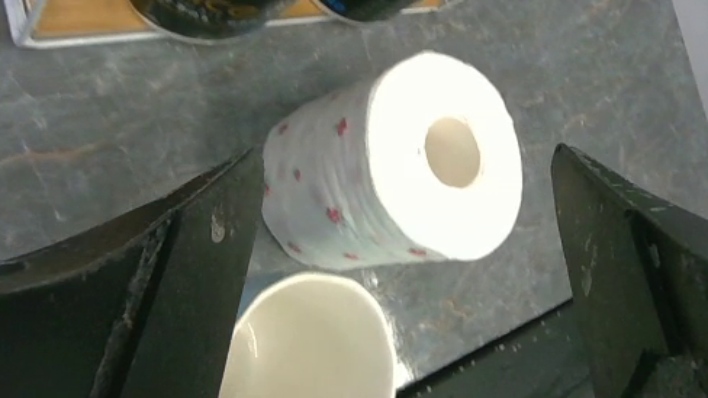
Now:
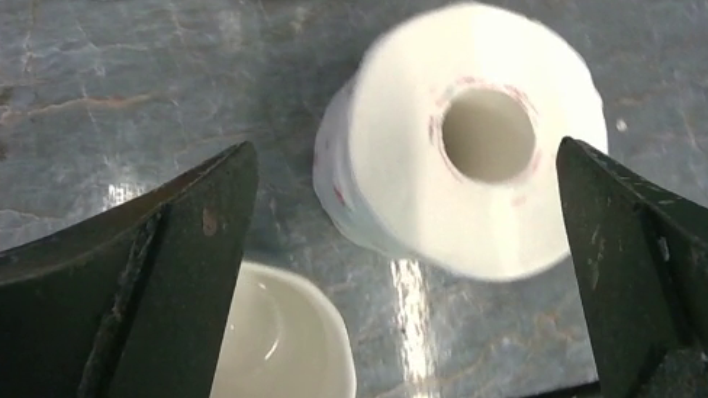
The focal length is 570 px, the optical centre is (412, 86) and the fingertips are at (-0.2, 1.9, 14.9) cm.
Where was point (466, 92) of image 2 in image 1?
[434, 119]
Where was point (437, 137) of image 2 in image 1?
[423, 154]
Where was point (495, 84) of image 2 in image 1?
[452, 114]
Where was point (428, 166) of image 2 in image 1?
[420, 177]
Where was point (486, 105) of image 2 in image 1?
[443, 129]
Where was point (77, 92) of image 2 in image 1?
[17, 146]
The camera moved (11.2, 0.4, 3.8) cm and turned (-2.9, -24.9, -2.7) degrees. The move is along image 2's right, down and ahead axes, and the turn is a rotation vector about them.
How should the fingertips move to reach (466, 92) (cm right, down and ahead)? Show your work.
Same point in image 1: (434, 119)
Lens distortion: small
With the camera's turn undone = (434, 119) rotated by (2.9, 24.9, 2.7) degrees = (702, 99)
Disparity in x = 702 - 466 = 236 px
Pixels from centre = 702 - 412 = 290 px
Depth = (focal length * move right - pixels from centre * move ahead) / disparity = (570 * 11.2 - 290 * 3.8) / 236 = (6384 - 1102) / 236 = 5282 / 236 = 22.4 cm
Right of the camera = (x - centre x) * depth / focal length = (466 - 412) * 22.4 / 570 = 2.1 cm
Down from the camera = (y - centre y) * depth / focal length = (92 - 86) * 22.4 / 570 = 0.2 cm
From the fingertips = (right, down, depth) - fingertips = (2.1, 0.2, 22.4) - (-0.2, 1.9, 14.9) = (2.3, -1.7, 7.5) cm
Between the fingers? no
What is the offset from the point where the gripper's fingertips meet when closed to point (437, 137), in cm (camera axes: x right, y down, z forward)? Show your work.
Same point in image 1: (423, 154)
Lens distortion: small
With the camera's turn undone = (423, 154) rotated by (2.9, 24.9, 2.7) degrees = (686, 137)
Disparity in x = 686 - 437 = 249 px
Pixels from centre = 686 - 412 = 274 px
Depth = (focal length * move right - pixels from centre * move ahead) / disparity = (570 * 11.2 - 274 * 3.8) / 249 = (6384 - 1041.2) / 249 = 5342.8 / 249 = 21.5 cm
Right of the camera = (x - centre x) * depth / focal length = (437 - 412) * 21.5 / 570 = 0.9 cm
Down from the camera = (y - centre y) * depth / focal length = (137 - 86) * 21.5 / 570 = 1.9 cm
From the fingertips = (right, down, depth) - fingertips = (0.9, 1.9, 21.5) - (-0.2, 1.9, 14.9) = (1.1, 0.0, 6.6) cm
Between the fingers? no
